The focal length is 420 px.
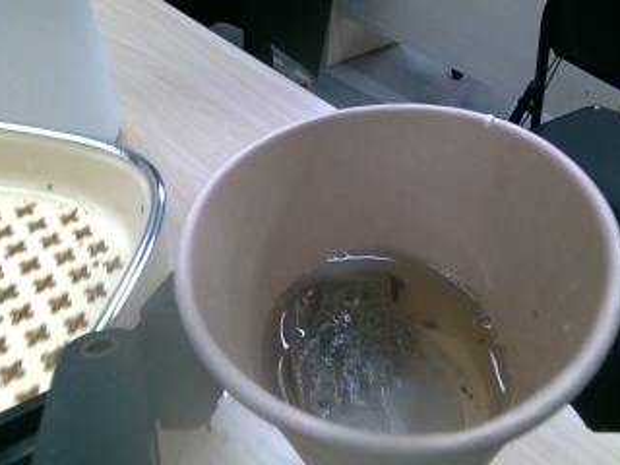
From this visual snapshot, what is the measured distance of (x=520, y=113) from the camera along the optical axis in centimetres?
88.3

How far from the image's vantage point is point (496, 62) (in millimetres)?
1376

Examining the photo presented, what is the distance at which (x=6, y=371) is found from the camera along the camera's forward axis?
5.26 inches

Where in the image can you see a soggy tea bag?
(351, 353)

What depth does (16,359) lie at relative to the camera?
0.136 metres

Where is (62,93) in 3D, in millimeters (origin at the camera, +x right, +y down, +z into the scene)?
(-169, -96, 301)

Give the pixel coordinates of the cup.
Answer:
(403, 281)

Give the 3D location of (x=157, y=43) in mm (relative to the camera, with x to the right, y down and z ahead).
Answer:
(-184, -230, 525)

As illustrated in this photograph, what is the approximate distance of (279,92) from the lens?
18.28 inches

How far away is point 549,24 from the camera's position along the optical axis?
0.721 metres

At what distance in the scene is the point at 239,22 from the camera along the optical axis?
5.791ft

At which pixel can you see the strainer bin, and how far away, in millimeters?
[18, 262], 160 millimeters

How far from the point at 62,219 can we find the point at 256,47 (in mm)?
1766

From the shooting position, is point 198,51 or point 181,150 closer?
point 181,150

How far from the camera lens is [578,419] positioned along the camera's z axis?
233mm

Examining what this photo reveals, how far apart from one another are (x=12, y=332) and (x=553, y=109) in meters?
1.520

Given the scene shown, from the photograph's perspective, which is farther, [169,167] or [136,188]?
[169,167]

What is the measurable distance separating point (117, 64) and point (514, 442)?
51.5 centimetres

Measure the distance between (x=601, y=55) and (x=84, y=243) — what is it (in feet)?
2.681

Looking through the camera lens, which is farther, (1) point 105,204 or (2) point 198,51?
(2) point 198,51
